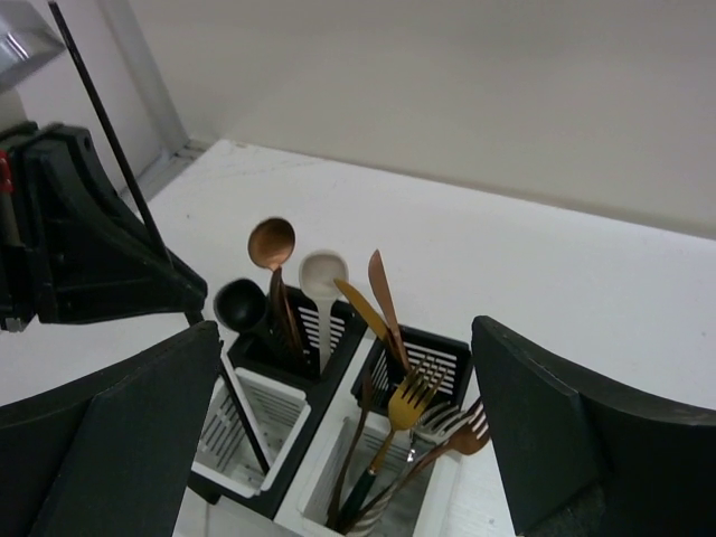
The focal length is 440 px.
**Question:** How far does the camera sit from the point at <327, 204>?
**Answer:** 71.0cm

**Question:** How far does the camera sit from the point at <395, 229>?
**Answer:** 65.6cm

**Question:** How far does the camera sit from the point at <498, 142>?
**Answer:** 63.1cm

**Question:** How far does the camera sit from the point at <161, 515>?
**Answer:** 10.4cm

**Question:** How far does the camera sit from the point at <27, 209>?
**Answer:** 21.4cm

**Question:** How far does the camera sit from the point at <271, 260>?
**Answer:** 41.0cm

